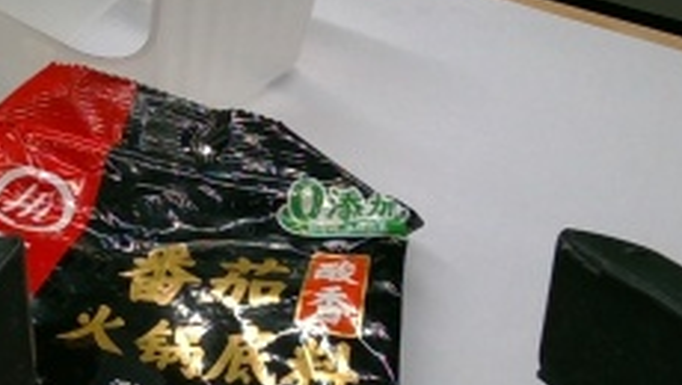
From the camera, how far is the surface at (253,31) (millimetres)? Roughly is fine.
around 260 mm
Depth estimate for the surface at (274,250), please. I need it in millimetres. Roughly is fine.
around 192 mm
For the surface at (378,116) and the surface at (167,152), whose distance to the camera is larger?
the surface at (378,116)
